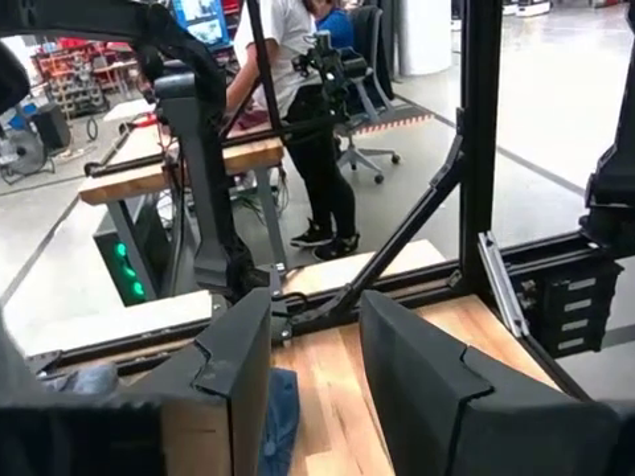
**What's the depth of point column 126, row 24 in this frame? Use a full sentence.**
Looking through the camera, point column 126, row 24 is about 0.41 m away.

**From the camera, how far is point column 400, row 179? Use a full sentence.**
The camera sees point column 400, row 179 at a depth of 3.21 m.

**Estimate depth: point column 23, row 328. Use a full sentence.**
Seen from the camera, point column 23, row 328 lies at a depth of 2.14 m.

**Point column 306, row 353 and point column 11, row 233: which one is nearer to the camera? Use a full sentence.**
Of point column 306, row 353 and point column 11, row 233, the one in front from the camera's view is point column 306, row 353.

